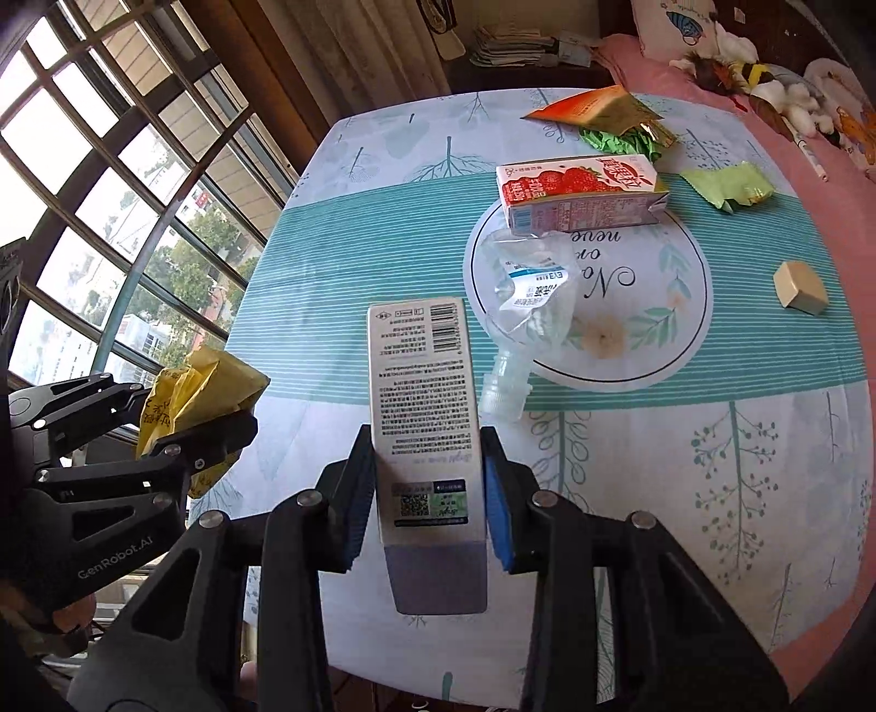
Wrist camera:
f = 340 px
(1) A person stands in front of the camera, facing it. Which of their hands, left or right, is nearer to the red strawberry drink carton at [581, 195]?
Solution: left
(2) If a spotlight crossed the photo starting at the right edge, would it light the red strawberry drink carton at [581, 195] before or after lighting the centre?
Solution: before
